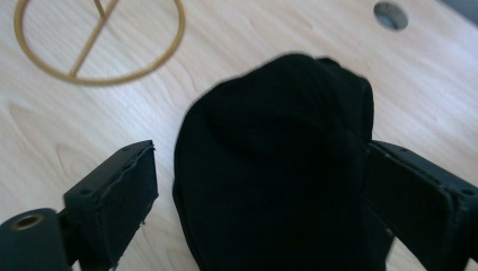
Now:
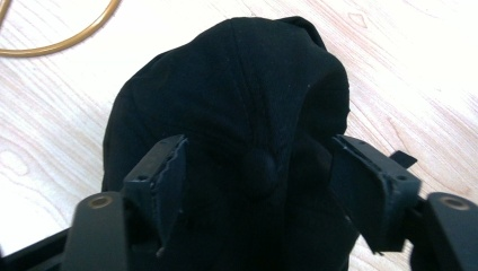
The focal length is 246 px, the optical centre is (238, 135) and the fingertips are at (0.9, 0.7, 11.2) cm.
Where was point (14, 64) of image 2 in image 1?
[91, 92]
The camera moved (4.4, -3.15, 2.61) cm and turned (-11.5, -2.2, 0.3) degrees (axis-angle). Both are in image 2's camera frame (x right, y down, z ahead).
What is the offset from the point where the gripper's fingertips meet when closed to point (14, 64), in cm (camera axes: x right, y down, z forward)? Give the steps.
Same point in image 1: (91, 92)
Lens distortion: small
With the camera's turn undone = (91, 92) rotated by (11.5, 2.2, -0.3) degrees = (95, 41)
Parallax in x = 95 - 14 = 81 px
Pixels from centre = 95 - 238 = -143 px
Depth = (focal length * move right - pixels from centre * move ahead) / parallax = (246 * 4.4 - (-143) * 2.61) / 81 = (1082.4 - (-373.23)) / 81 = 1455.63 / 81 = 18.0 cm
Right of the camera ~ -16.6 cm
Down from the camera ~ -5.2 cm
Offset = (right, down, depth) - fingertips = (-16.6, -5.2, 18.0) - (0.9, 0.7, 11.2) = (-17.5, -5.9, 6.8) cm
Would the fingertips close on that exact spot? no
